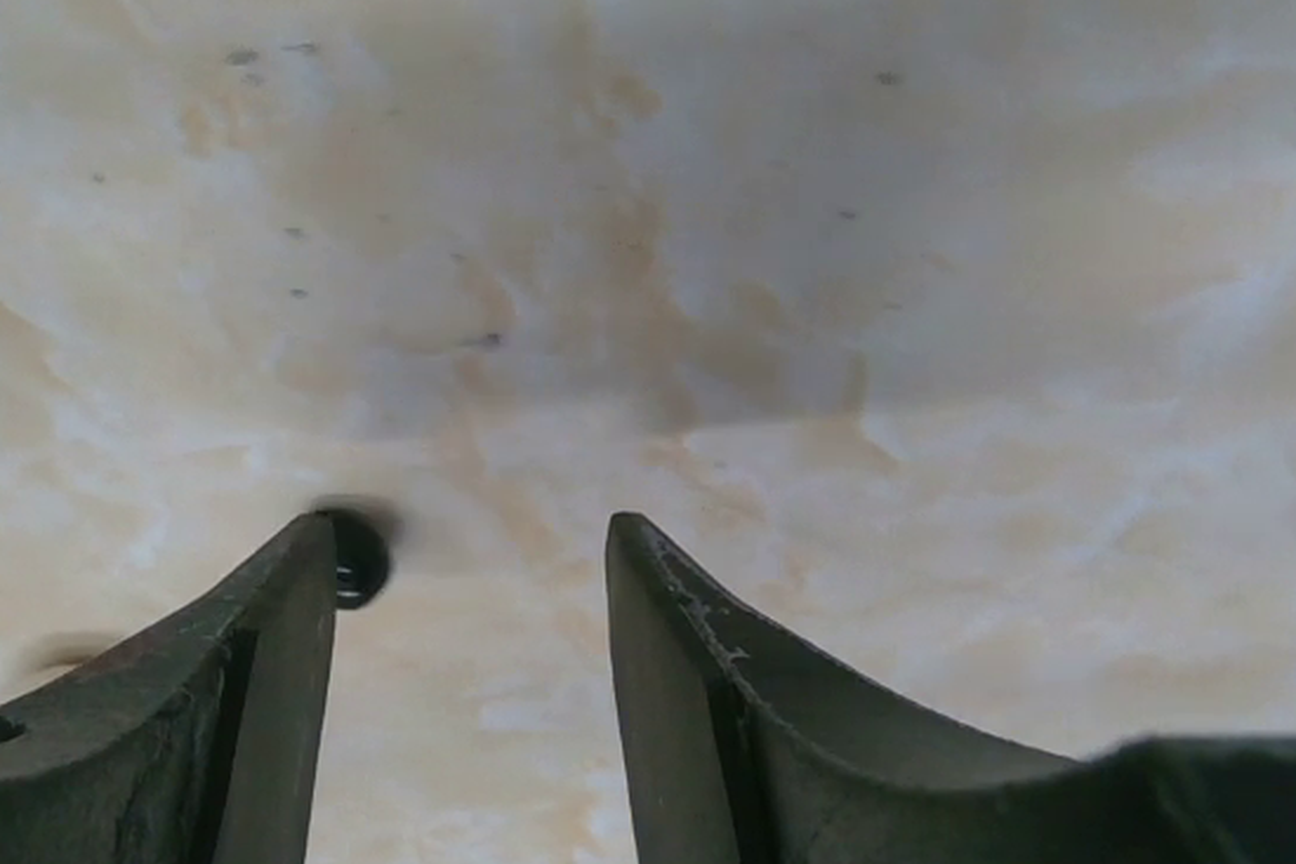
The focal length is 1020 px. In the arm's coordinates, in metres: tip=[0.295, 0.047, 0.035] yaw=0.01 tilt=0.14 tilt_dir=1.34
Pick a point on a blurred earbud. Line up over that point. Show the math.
Blurred earbud: at (359, 554)
Where the gripper would land: (468, 437)
Gap right in the image ~ -0.019 m
Gap up in the image ~ -0.022 m
Image right, in the arm's axes = (cos(yaw), sin(yaw)) = (cos(0.01), sin(0.01)) = (1.000, 0.010)
Image up, in the arm's axes = (-sin(yaw), cos(yaw)) = (-0.010, 1.000)
Move = gap right * image right + gap up * image up = -0.019 * (1.000, 0.010) + (-0.022) * (-0.010, 1.000) = (-0.019, -0.022) m
New position = tip + move = (0.295, 0.047) + (-0.019, -0.022) = (0.276, 0.025) m
Length of the move = sqrt((-0.019)**2 + (-0.022)**2) = 0.029 m
Lined up to begin with (within 0.02 m)? 0.029 >= 0.02, so no
